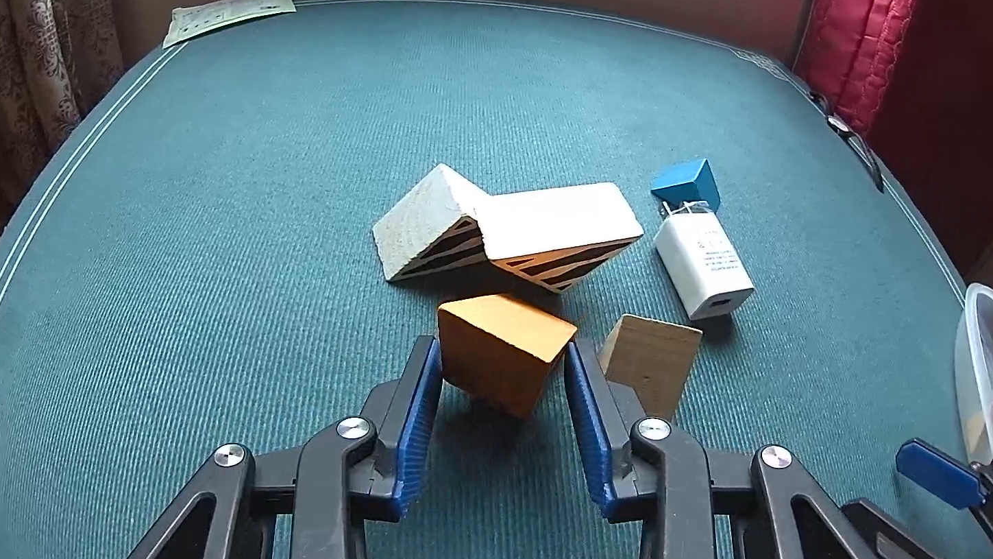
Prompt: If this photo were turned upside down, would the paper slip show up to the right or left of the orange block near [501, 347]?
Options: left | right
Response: right

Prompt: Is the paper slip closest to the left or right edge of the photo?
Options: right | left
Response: left

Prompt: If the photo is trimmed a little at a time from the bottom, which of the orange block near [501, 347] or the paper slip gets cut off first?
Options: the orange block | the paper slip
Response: the orange block

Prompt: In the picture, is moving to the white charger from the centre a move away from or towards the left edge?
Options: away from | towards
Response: away from

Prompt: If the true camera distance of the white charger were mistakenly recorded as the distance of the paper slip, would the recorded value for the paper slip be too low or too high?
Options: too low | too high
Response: too low

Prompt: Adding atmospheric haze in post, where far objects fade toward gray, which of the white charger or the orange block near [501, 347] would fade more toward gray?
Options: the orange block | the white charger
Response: the white charger

